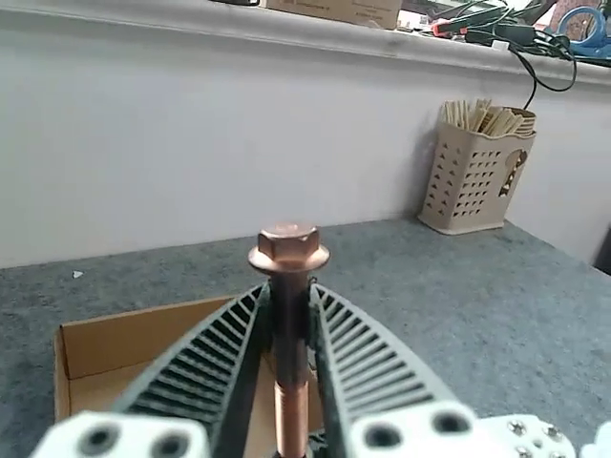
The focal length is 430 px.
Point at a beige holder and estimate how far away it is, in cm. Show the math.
Position in the image: (475, 172)
Edges: (464, 232), (486, 136)
Span in the image = sqrt((486 - 464)**2 + (232 - 136)**2) = 98 px
Physical span ~ 15.5 cm
Distance from the camera = focal length * physical span / span in the image = 430 * 15.5 / 98 = 68.0 cm
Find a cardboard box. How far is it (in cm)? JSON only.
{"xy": [102, 352], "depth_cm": 34.2}
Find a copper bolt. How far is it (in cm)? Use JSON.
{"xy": [289, 250], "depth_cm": 11.7}
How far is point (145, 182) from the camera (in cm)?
47.7
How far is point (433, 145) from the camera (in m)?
0.673
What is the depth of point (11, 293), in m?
0.411
